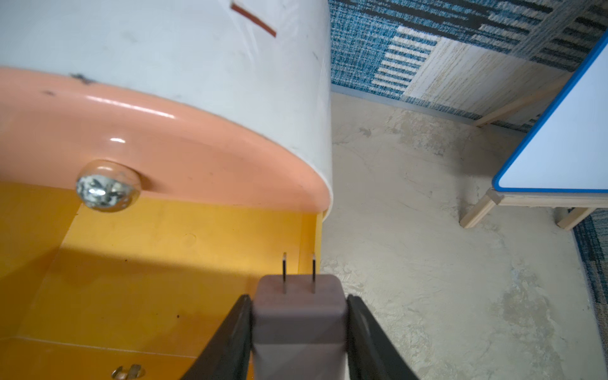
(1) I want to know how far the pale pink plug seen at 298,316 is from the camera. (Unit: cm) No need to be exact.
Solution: around 8 centimeters
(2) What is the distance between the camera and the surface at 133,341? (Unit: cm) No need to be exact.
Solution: around 18 centimeters
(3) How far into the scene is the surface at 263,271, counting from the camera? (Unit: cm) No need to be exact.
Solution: around 21 centimeters
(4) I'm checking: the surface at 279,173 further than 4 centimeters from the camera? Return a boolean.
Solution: true
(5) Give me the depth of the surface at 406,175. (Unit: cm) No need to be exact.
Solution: around 37 centimeters
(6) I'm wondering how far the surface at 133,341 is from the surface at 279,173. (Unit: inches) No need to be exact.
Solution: around 8 inches
